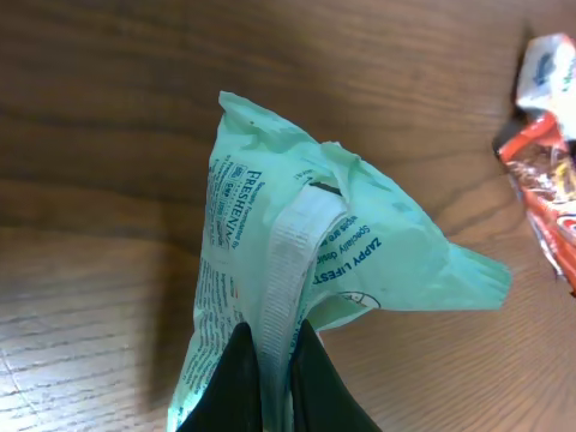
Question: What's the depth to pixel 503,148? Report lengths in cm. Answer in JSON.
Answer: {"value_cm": 28.7}

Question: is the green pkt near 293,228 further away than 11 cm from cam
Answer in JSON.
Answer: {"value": false}

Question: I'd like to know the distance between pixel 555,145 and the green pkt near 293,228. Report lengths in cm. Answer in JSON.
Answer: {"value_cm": 27.5}

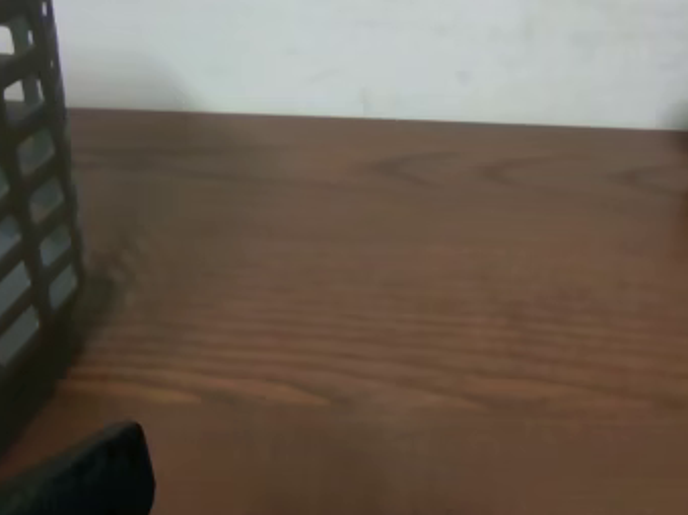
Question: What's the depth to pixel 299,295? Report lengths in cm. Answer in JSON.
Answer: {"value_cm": 39.5}

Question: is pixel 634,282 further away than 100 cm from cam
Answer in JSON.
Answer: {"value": false}

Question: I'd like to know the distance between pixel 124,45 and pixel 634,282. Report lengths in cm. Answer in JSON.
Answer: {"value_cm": 46.1}

